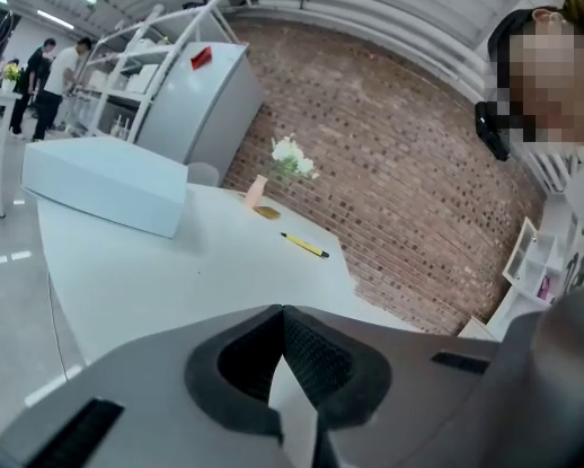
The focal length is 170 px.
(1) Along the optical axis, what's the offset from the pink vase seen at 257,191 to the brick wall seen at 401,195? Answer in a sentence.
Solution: From the viewpoint, the brick wall seen at 401,195 is farther than the pink vase seen at 257,191 by approximately 60.6cm.
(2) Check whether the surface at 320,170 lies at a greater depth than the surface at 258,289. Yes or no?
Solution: Yes
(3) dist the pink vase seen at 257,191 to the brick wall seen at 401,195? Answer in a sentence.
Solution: The actual distance between the pink vase seen at 257,191 and the brick wall seen at 401,195 is close to 119.7cm.
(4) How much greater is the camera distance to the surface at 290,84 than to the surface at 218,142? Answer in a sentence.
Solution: The difference in camera distance, the surface at 290,84 minus the surface at 218,142, is 16.4cm.
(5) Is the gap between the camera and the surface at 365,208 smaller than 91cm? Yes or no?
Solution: No
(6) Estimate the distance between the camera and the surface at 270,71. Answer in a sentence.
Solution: The surface at 270,71 has a depth from the camera of 117.4cm.
